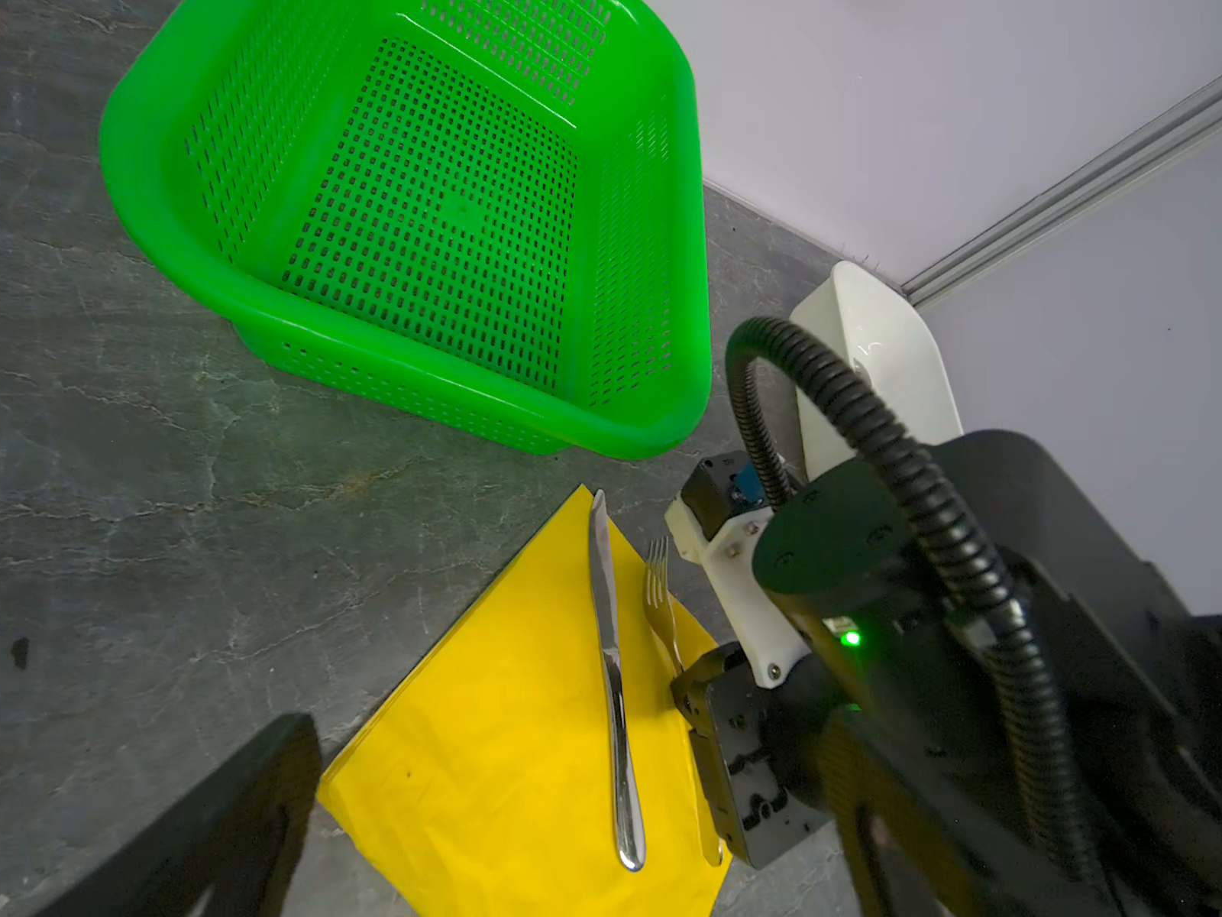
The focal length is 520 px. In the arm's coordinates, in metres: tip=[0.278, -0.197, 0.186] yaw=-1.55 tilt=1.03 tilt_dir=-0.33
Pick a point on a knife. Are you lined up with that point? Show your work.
Knife: pixel (614, 682)
Where the gripper would land if it went straight down: (362, 742)
Gap right in the picture ≈ 0.131 m
Gap up in the picture ≈ 0.027 m
Picture right, in the arm's axes = (cos(yaw), sin(yaw)) = (cos(-1.55), sin(-1.55)) = (0.021, -1.000)
Picture up, in the arm's axes = (-sin(yaw), cos(yaw)) = (1.000, 0.021)
Move = gap right * picture right + gap up * picture up = 0.131 * (0.021, -1.000) + 0.027 * (1.000, 0.021) = (0.030, -0.130) m
Goal = tip + move = (0.278, -0.197) + (0.030, -0.130) = (0.308, -0.327) m
Length of the move = sqrt(0.030^2 + (-0.130)^2) = 0.133 m
Lined up (within 0.02 m)? 0.133 >= 0.02, so no
